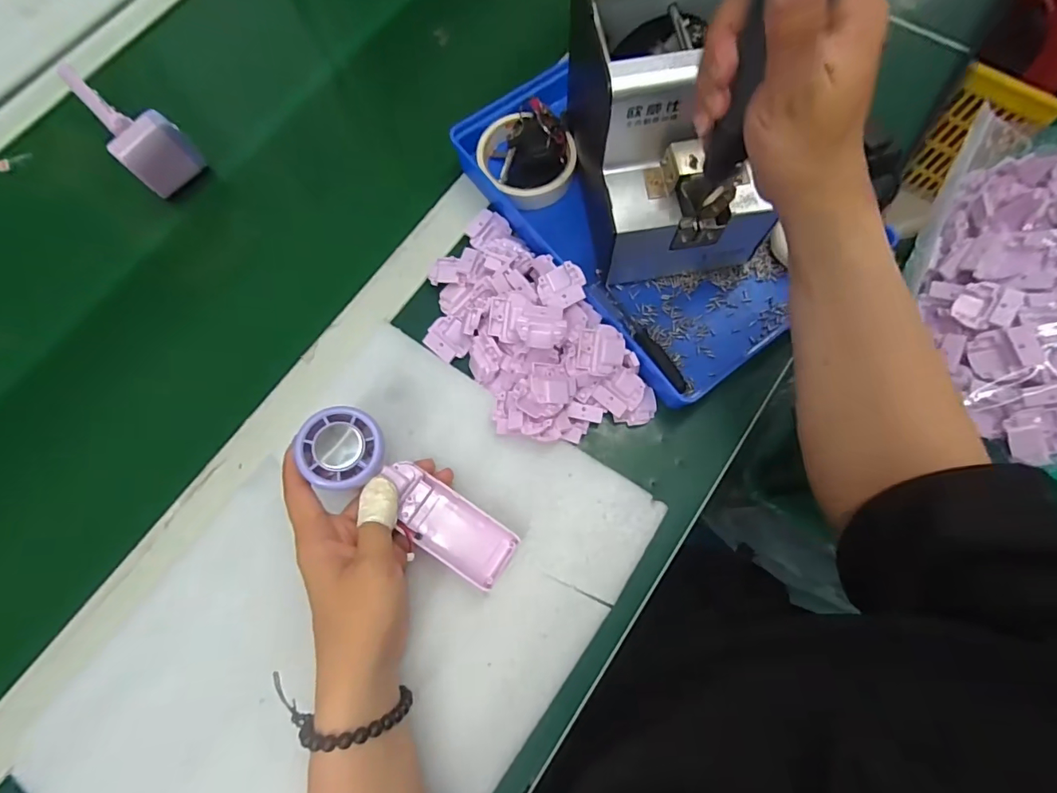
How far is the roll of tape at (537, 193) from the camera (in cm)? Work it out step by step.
Edge pixels: (479, 138), (568, 185)
True size ≈ 9.2 cm
Size in pixels = sqrt((568 - 479)^2 + (185 - 138)^2) = 101 px
Focal length ≈ 500 px
Depth = focal length * true size / size in pixels = 500 * 9.2 / 101 = 45.5 cm
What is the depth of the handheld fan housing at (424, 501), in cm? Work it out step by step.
Edge pixels: (302, 424), (512, 555)
True size ≈ 17.3 cm
Size in pixels = sqrt((512 - 302)^2 + (555 - 424)^2) = 248 px
Depth = focal length * true size / size in pixels = 500 * 17.3 / 248 = 34.9 cm
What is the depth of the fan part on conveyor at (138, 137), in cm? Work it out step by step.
Edge pixels: (59, 66), (190, 182)
True size ≈ 16.4 cm
Size in pixels = sqrt((190 - 59)^2 + (182 - 66)^2) = 175 px
Depth = focal length * true size / size in pixels = 500 * 16.4 / 175 = 46.9 cm
